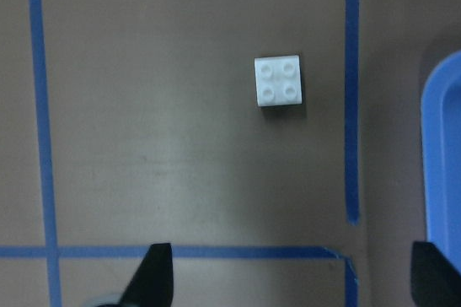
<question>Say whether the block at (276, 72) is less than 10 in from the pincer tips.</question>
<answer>yes</answer>
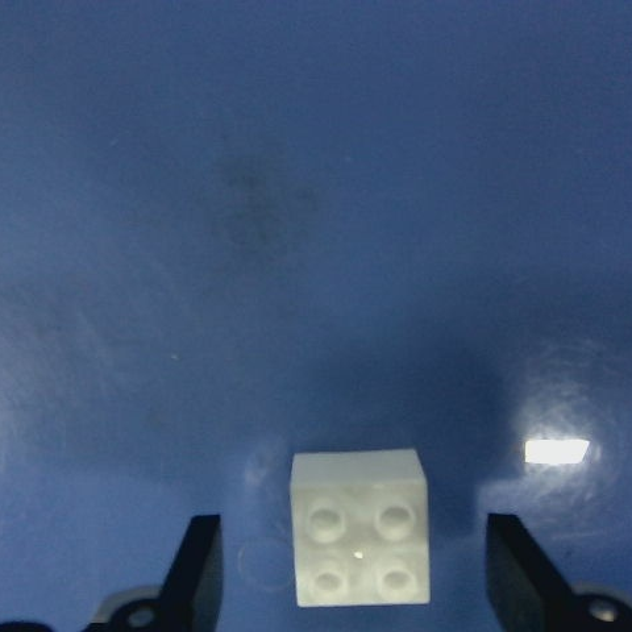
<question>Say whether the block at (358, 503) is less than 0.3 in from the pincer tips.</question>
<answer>no</answer>
